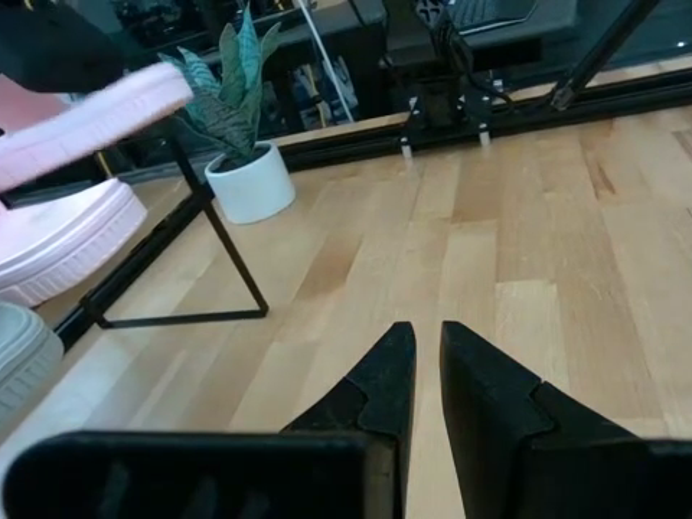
**How far does the point at (630, 137) lie from the point of view of this shot (centimetres)? Round it. Use a full sentence.**
The point at (630, 137) sits 53cm from the camera.

**Is the point at (415, 116) nearer to the camera than the point at (355, 264), or the other way round? Use a full sentence.**
Of the point at (415, 116) and the point at (355, 264), the one nearer the lens is the point at (355, 264).

**How far away from the viewer does the point at (224, 309) sit (centimetres)? Round it. Use a full sentence.**
Relative to the camera, the point at (224, 309) sits at a depth of 49cm.

